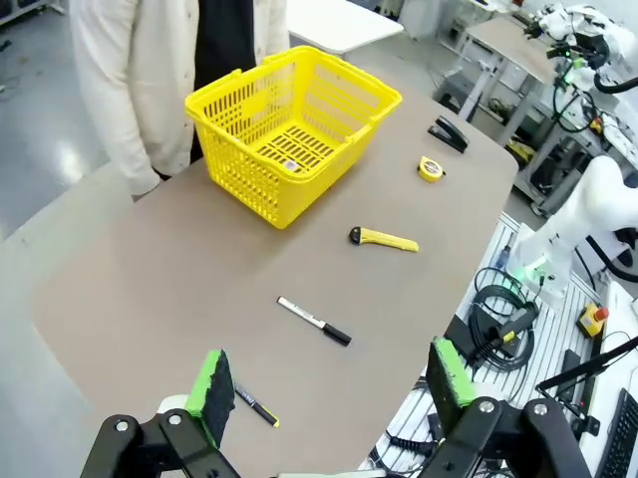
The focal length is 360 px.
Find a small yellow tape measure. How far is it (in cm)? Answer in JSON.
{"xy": [432, 168], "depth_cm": 83.8}
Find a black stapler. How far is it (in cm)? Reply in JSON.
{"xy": [448, 131], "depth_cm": 91.8}
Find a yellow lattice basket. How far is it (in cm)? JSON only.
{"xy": [290, 129], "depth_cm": 80.9}
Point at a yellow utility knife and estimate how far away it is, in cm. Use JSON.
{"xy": [384, 239], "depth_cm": 69.4}
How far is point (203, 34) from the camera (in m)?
0.563
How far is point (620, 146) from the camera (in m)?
1.623
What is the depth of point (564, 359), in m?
0.823
